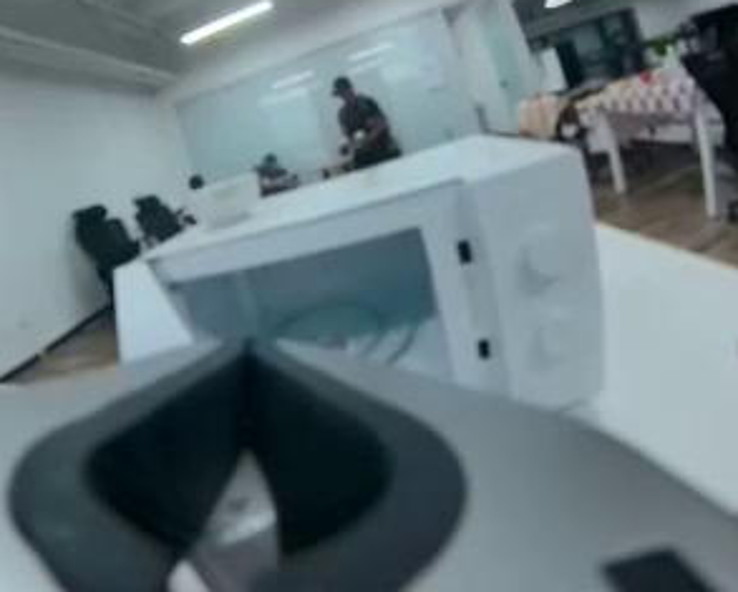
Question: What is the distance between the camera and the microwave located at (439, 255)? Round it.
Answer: The microwave located at (439, 255) sits 37 cm from the camera.

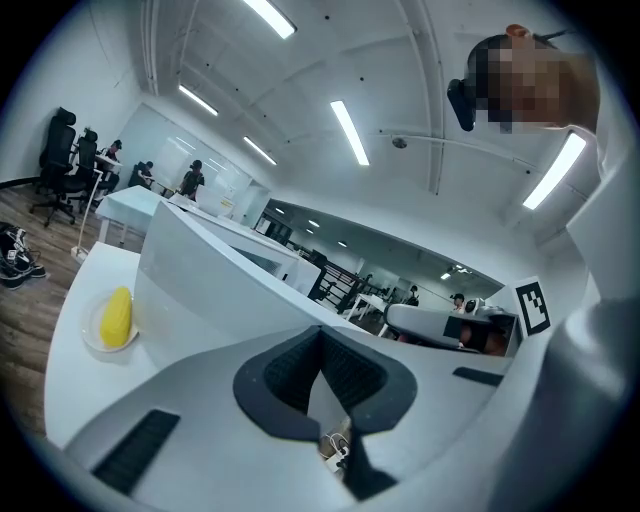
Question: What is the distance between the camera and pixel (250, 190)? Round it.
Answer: Pixel (250, 190) sits 503 cm from the camera.

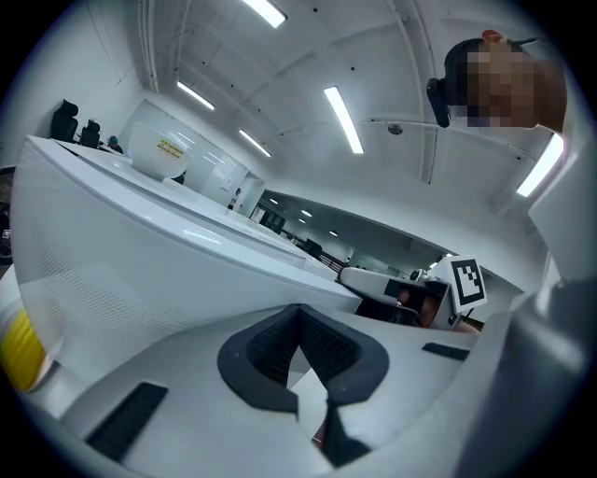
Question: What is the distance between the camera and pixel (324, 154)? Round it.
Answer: Pixel (324, 154) sits 396 cm from the camera.

